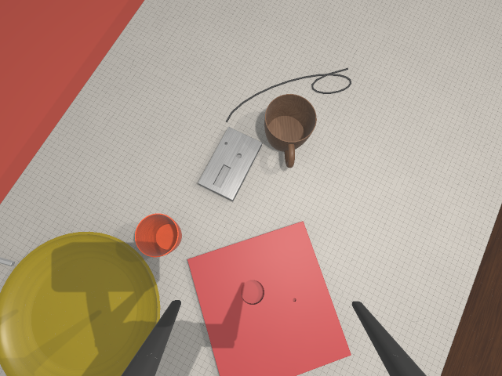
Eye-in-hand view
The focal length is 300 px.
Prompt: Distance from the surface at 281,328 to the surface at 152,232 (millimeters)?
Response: 236

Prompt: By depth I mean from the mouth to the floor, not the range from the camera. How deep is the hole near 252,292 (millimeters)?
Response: 11

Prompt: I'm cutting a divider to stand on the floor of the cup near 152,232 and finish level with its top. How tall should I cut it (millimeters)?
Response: 63

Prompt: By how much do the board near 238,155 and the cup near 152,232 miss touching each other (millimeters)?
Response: 69

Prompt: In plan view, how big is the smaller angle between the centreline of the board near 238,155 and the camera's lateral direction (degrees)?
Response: 64

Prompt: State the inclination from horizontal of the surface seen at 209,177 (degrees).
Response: 1

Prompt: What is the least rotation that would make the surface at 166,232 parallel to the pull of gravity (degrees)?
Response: 90

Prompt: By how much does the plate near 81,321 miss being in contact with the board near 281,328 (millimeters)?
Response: 50

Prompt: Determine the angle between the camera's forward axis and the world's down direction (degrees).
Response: 11

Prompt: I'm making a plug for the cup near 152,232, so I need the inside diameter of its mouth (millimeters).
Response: 56

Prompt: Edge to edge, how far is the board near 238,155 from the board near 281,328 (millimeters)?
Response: 64

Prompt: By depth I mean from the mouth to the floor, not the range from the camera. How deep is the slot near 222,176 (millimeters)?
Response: 7

